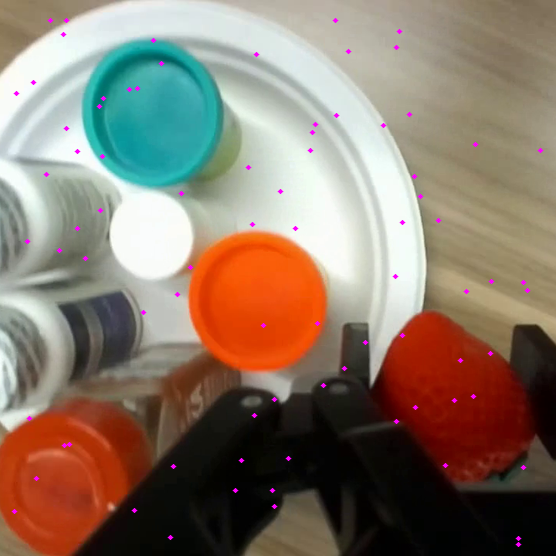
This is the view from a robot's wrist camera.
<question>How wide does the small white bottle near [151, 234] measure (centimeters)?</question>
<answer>Best guess: 3.5 centimetres.</answer>
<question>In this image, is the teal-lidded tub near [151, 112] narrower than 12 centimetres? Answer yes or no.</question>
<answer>Yes</answer>
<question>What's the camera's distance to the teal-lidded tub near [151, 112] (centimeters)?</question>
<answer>Approximately 20.5 centimetres.</answer>
